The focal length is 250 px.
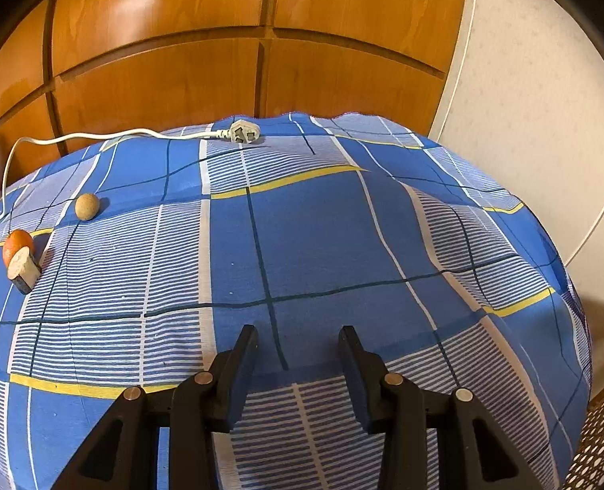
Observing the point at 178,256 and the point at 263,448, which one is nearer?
the point at 263,448

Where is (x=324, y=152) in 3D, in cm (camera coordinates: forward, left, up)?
(28.2, -2.7, 11.2)

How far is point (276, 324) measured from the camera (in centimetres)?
12.3

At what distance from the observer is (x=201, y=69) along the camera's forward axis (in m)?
0.279

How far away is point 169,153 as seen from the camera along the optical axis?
0.217m

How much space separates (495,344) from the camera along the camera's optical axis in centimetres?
10.9

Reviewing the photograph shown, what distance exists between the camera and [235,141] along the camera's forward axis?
0.267 m

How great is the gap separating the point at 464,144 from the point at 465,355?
0.459 metres

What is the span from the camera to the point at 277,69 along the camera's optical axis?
0.315 metres

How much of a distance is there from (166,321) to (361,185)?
17.1 centimetres

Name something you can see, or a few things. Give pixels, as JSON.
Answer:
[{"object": "tan round fruit", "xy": [87, 206]}]

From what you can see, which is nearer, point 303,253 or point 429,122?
point 303,253

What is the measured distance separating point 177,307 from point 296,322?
0.219 ft

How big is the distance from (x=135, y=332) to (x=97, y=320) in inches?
1.23

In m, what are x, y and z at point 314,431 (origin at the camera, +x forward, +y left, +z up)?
(0.084, -0.006, -0.081)

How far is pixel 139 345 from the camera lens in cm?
10.0

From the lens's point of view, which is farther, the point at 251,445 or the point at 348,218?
the point at 348,218

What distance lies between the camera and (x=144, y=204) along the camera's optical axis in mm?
180
